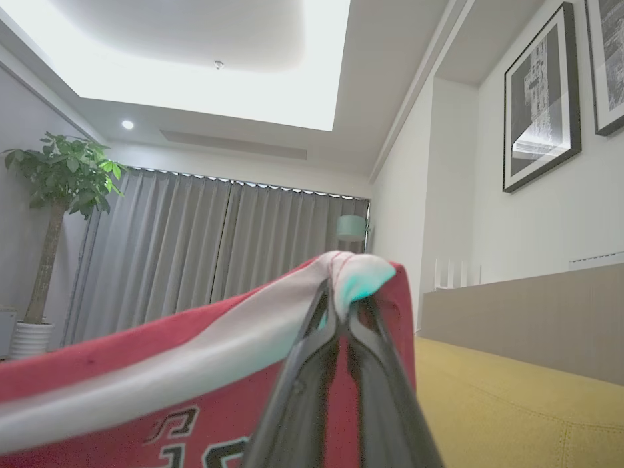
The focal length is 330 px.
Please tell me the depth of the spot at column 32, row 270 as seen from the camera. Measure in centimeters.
~295.5 centimeters.
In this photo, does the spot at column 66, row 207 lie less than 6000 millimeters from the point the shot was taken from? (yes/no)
Yes.
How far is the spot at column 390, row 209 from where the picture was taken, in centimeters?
~263.2 centimeters.
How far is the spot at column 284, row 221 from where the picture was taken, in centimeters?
~370.3 centimeters.
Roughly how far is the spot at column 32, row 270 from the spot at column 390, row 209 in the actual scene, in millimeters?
~3100 millimeters.
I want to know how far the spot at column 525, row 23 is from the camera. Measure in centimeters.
~145.4 centimeters.
